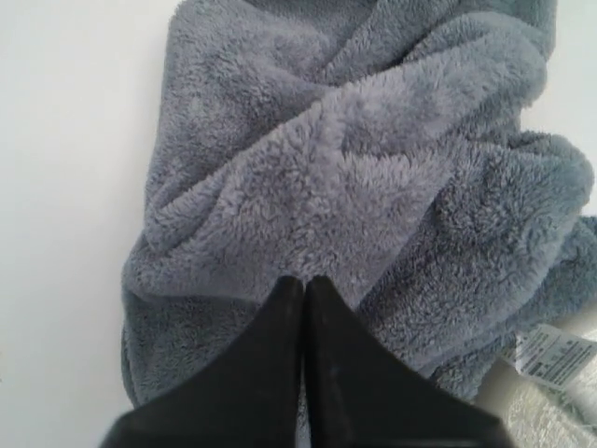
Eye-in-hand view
**Tell me how much farther the gripper must advance to line up with the white care label. Use a full sentence.**
Along where the gripper points, the separation between its tips and the white care label is 6.3 centimetres.

**aligned with the fleece within 2.8 centimetres? (yes/no)**
no

**how far should the hand go to the side and up or down to be in front of the white care label
Use a full sentence.**
To center the white care label on the tool axis, the gripper moves 11.0 centimetres right and 5.7 centimetres down.

**gripper pushed 2 centimetres where it points... still short of the fleece? (yes/no)**
yes

